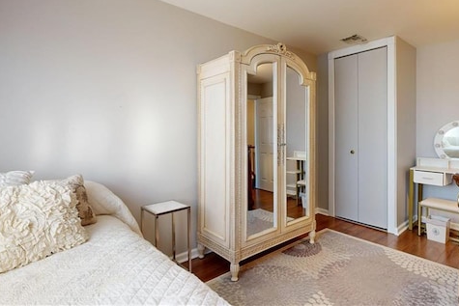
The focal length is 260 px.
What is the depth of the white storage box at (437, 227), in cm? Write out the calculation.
Edge pixels: (437, 215), (437, 242)
True size ≈ 30.0 cm
Size in pixels = 242 − 215 = 27 px
Distance from the camera = focal length × true size / size in pixels = 260 × 30.0 / 27 = 288.9 cm
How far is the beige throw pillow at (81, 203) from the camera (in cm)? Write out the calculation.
Edge pixels: (69, 176), (94, 223)
True size ≈ 31.1 cm
Size in pixels = √((94 − 69)² + (223 − 176)²) = 53 px
Distance from the camera = focal length × true size / size in pixels = 260 × 31.1 / 53 = 152.6 cm
